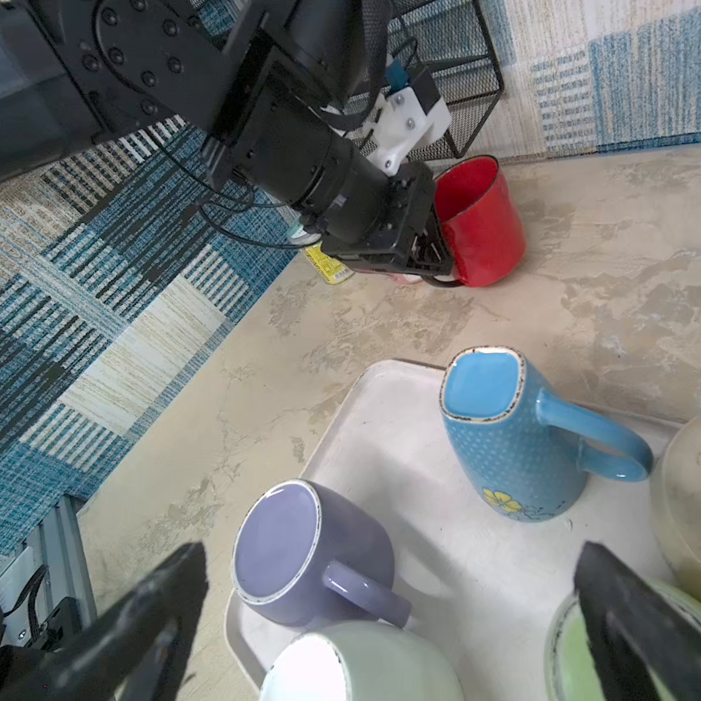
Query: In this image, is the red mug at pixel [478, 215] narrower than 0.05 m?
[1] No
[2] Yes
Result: [1] No
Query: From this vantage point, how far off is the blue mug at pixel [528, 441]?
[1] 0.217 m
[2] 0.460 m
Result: [1] 0.217 m
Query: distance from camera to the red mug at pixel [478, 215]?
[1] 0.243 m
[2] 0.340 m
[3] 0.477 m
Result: [2] 0.340 m
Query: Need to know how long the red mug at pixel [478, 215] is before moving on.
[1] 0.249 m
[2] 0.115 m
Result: [2] 0.115 m
